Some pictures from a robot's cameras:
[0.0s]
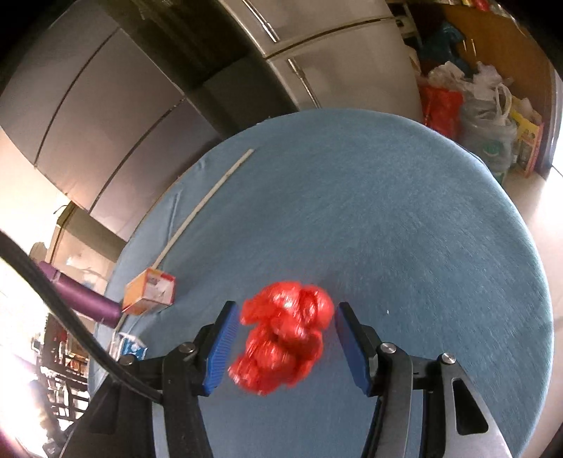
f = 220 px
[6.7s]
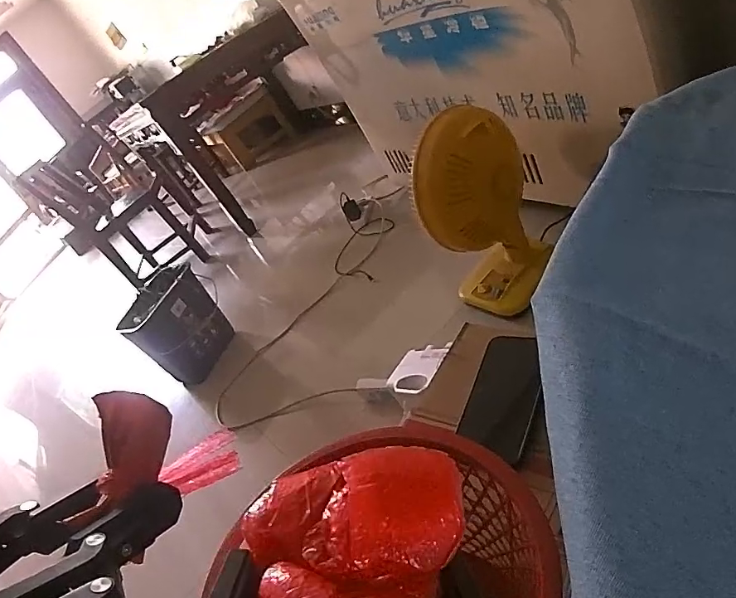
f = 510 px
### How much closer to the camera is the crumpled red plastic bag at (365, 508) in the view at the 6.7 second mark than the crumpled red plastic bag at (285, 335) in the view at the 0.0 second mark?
1.2 inches.

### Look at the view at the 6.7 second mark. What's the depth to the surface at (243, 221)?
87.2 inches.

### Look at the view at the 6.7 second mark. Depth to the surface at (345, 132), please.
108.1 inches.

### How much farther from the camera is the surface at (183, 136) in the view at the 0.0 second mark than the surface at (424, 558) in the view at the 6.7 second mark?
17.0 inches.

